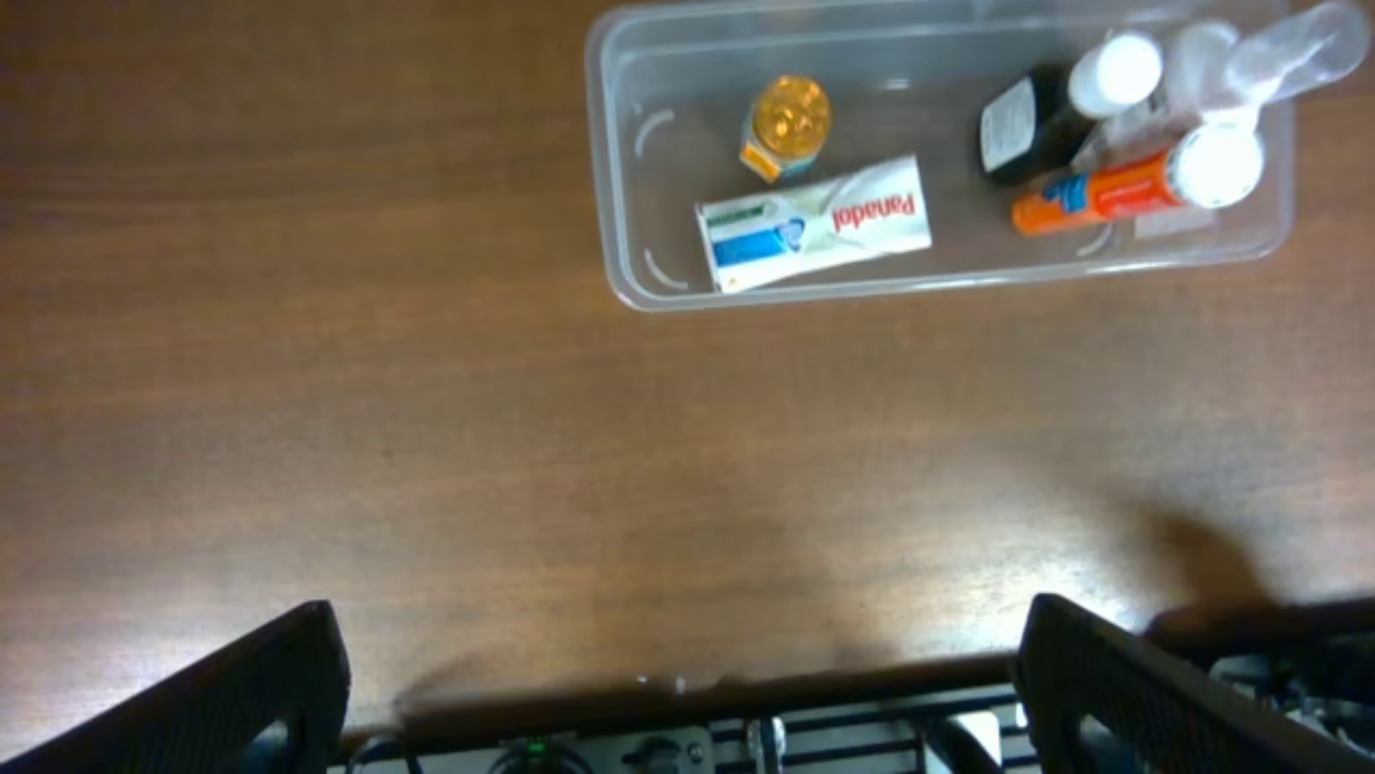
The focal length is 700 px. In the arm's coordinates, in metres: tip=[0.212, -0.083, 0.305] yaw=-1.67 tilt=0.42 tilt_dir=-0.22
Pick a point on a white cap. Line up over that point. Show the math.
White cap: at (1113, 76)
Going straight down, the gripper lands at: (658, 423)
Gap right in the picture ≈ 0.192 m
Gap up in the picture ≈ 0.162 m
Picture right, in the arm's axes = (cos(yaw), sin(yaw)) = (cos(-1.67), sin(-1.67)) = (-0.099, -0.995)
Picture up, in the arm's axes = (-sin(yaw), cos(yaw)) = (0.995, -0.099)
Move = gap right × picture right + gap up × picture up = 0.192 × (-0.099, -0.995) + 0.162 × (0.995, -0.099) = (0.142, -0.207) m
Target = tip + move = (0.212, -0.083) + (0.142, -0.207) = (0.354, -0.290) m
Distance to move = √(0.142² + (-0.207)²) = 0.251 m
Already lined up (within 0.02 m)? 0.251 ≥ 0.02, so no
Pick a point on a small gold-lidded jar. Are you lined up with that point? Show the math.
Small gold-lidded jar: at (789, 115)
Going straight down, the gripper lands at: (658, 423)
Gap right in the picture ≈ 0.063 m
Gap up in the picture ≈ 0.161 m
Picture right, in the arm's axes = (cos(yaw), sin(yaw)) = (cos(-1.67), sin(-1.67)) = (-0.099, -0.995)
Picture up, in the arm's axes = (-sin(yaw), cos(yaw)) = (0.995, -0.099)
Move = gap right × picture right + gap up × picture up = 0.063 × (-0.099, -0.995) + 0.161 × (0.995, -0.099) = (0.154, -0.079) m
Target = tip + move = (0.212, -0.083) + (0.154, -0.079) = (0.366, -0.162) m
Distance to move = √(0.154² + (-0.079)²) = 0.173 m
Lined up (within 0.02 m)? 0.173 ≥ 0.02, so no
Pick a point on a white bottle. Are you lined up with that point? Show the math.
White bottle: at (1229, 74)
Going straight down, the gripper lands at: (658, 423)
Gap right in the picture ≈ 0.244 m
Gap up in the picture ≈ 0.164 m
Picture right, in the arm's axes = (cos(yaw), sin(yaw)) = (cos(-1.67), sin(-1.67)) = (-0.099, -0.995)
Picture up, in the arm's axes = (-sin(yaw), cos(yaw)) = (0.995, -0.099)
Move = gap right × picture right + gap up × picture up = 0.244 × (-0.099, -0.995) + 0.164 × (0.995, -0.099) = (0.139, -0.259) m
Target = tip + move = (0.212, -0.083) + (0.139, -0.259) = (0.351, -0.342) m
Distance to move = √(0.139² + (-0.259)²) = 0.294 m
Lined up (within 0.02 m)? 0.294 ≥ 0.02, so no
